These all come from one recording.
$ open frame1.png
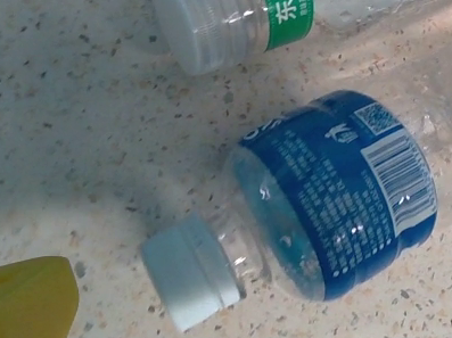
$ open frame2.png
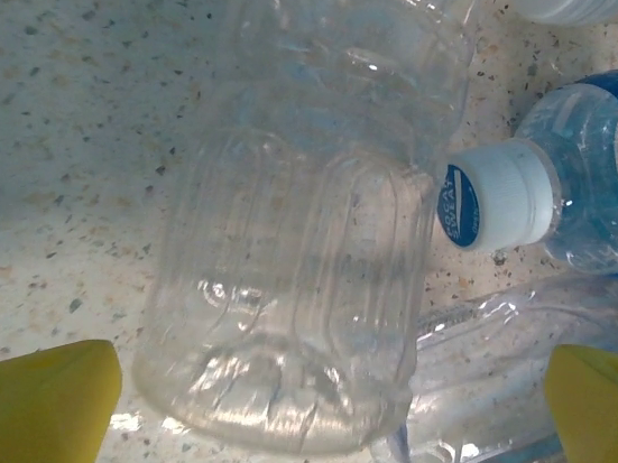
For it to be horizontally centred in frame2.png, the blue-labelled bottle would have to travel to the left.
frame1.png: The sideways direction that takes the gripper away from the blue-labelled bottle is left.
